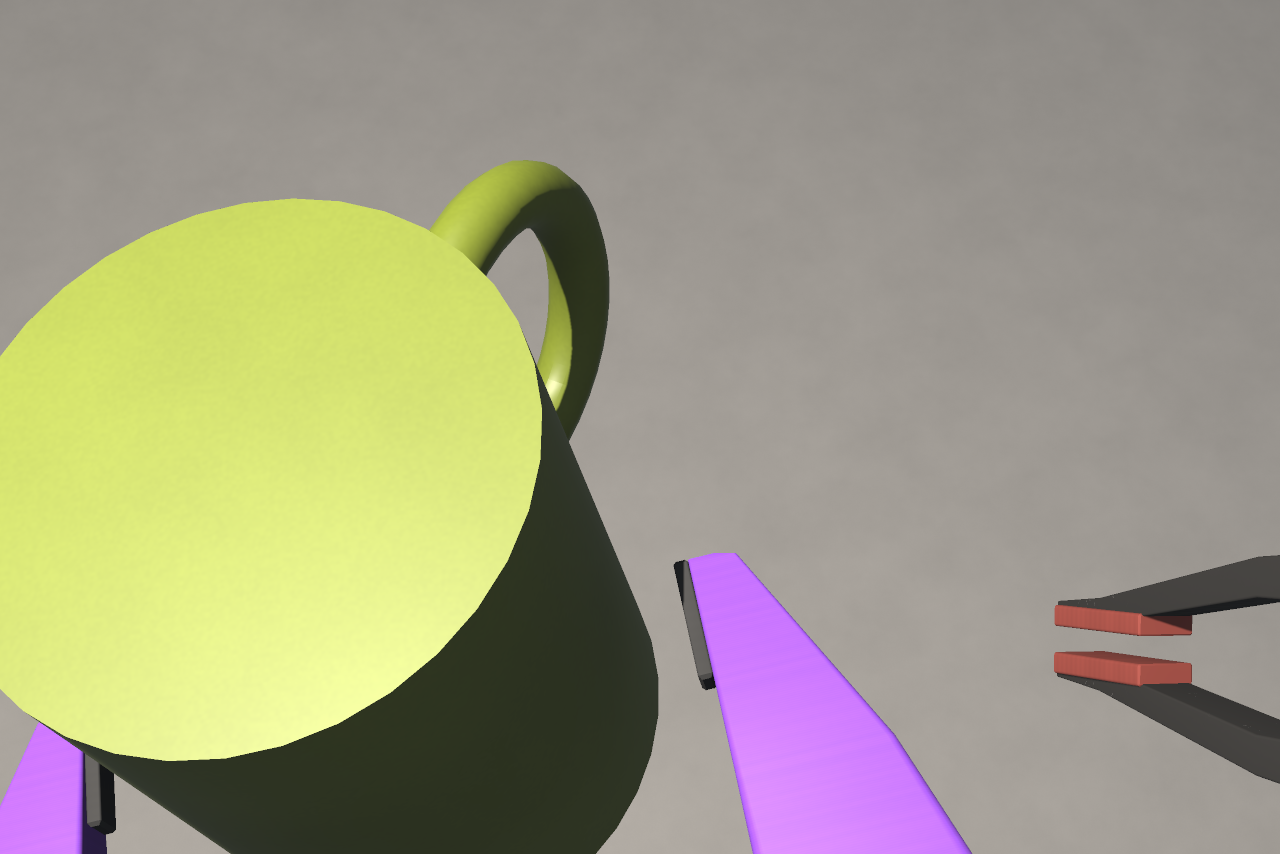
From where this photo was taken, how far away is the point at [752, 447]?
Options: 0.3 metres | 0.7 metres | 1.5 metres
1.5 metres
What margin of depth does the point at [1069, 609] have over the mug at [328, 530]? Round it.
0.3 metres
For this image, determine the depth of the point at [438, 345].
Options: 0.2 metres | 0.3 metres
0.2 metres
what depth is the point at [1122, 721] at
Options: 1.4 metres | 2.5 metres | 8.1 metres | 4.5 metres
1.4 metres
